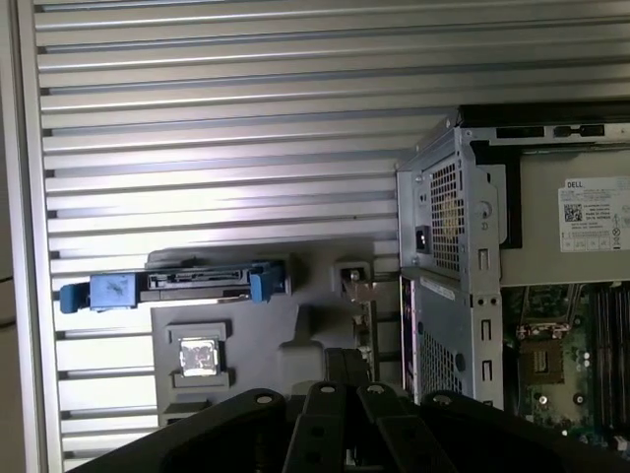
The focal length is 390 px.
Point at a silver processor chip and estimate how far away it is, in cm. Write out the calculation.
Location: (198, 352)
Endpoints: (179, 357), (218, 357)
Span in the image = 218 - 179 = 39 px
True span ≈ 3.6 cm
Depth = focal length × true span / span in the image = 390 × 3.6 / 39 = 36.0 cm
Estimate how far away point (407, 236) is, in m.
0.368
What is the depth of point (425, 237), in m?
0.329
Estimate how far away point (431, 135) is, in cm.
25.6
